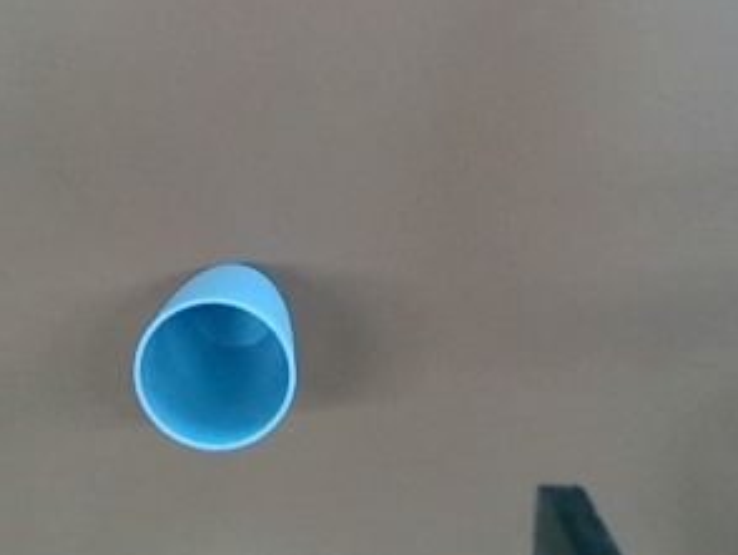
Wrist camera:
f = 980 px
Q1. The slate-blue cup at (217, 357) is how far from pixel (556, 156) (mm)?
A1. 224 mm.

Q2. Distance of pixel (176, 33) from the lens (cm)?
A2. 52.5 cm.

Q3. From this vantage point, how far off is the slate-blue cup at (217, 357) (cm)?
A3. 56.0 cm.

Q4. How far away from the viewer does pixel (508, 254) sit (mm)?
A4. 570 mm.

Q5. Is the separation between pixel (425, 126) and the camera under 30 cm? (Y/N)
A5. N.

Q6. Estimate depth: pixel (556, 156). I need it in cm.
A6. 55.4 cm.

